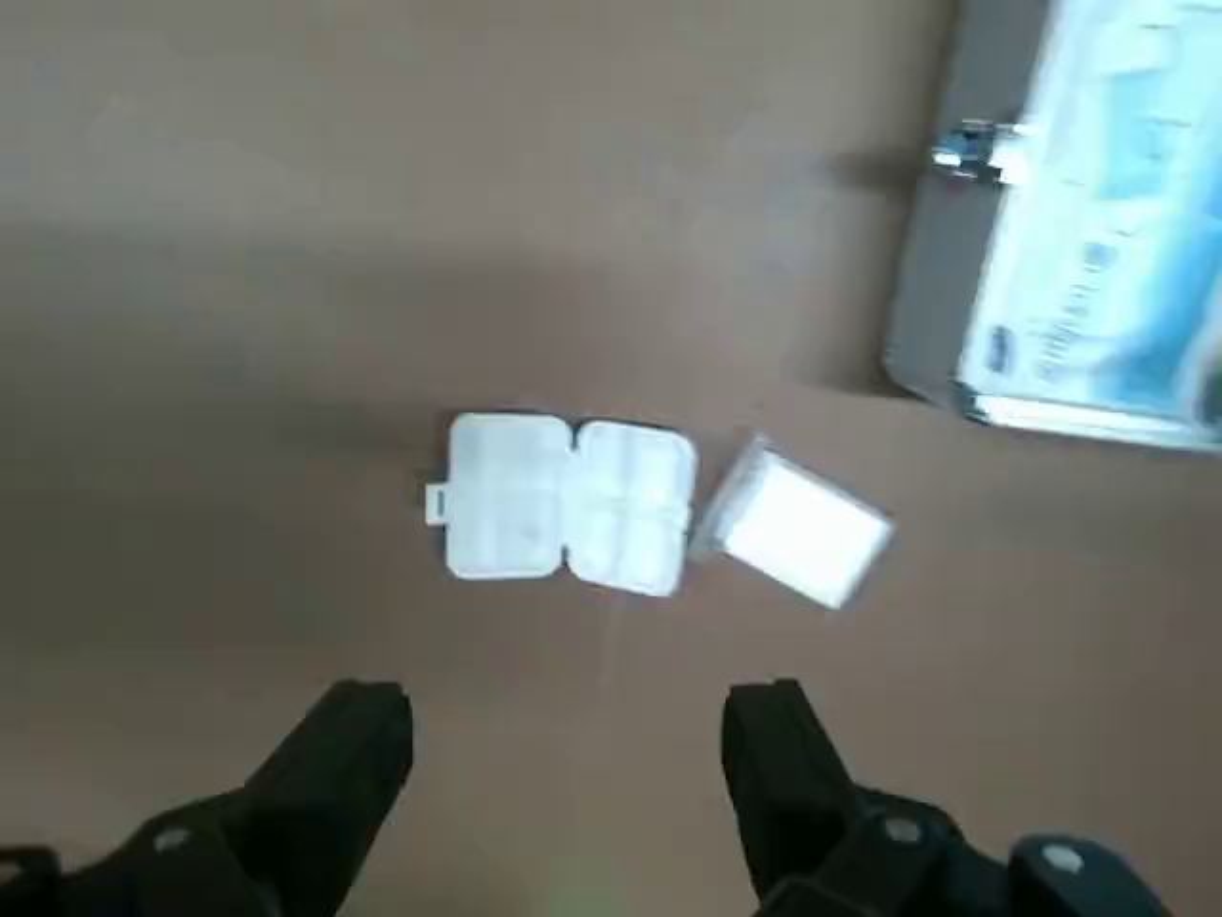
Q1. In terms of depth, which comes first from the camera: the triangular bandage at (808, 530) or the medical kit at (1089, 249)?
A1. The medical kit is nearer.

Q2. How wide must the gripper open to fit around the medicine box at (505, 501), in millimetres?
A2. Something like 104 mm.

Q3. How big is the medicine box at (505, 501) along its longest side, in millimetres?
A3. I'd guess 172 mm.

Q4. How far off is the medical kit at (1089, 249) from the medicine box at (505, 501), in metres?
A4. Straight line: 0.358 m.

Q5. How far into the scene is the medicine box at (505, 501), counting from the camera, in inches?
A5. Roughly 19.0 in from the viewpoint.

